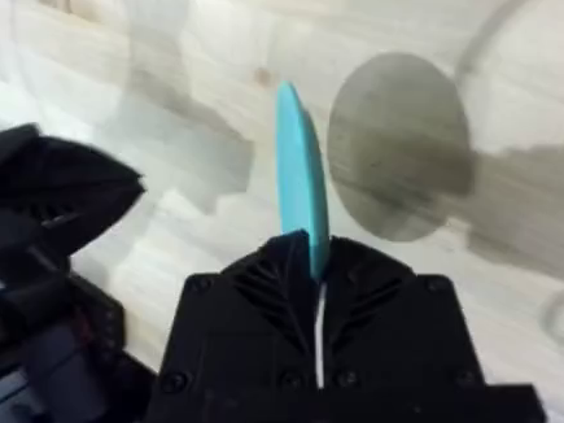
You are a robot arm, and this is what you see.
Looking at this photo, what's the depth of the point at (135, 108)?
The camera is 0.401 m from the point at (135, 108).
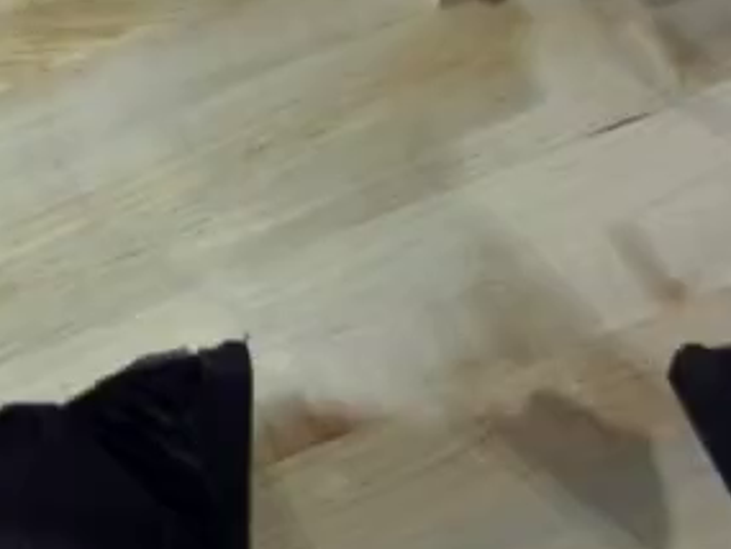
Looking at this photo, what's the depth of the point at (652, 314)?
The camera is 0.447 m from the point at (652, 314).
